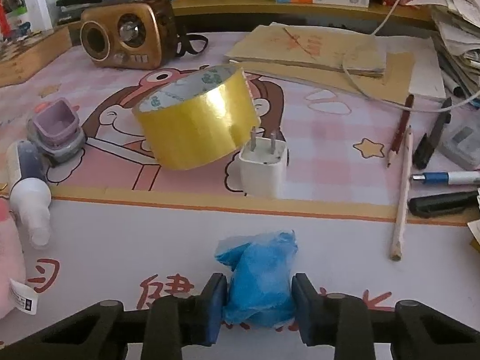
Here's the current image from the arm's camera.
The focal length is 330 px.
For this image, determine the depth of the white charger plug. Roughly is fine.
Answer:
I'd estimate 20 centimetres.
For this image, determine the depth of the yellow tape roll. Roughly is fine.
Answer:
I'd estimate 19 centimetres.
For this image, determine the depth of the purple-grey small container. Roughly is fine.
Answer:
I'd estimate 24 centimetres.
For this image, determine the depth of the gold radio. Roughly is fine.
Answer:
I'd estimate 33 centimetres.
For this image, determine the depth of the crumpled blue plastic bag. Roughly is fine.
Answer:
I'd estimate 14 centimetres.
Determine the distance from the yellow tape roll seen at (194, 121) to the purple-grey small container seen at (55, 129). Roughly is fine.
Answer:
Approximately 14 centimetres.
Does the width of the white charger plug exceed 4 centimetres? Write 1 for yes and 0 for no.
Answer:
0
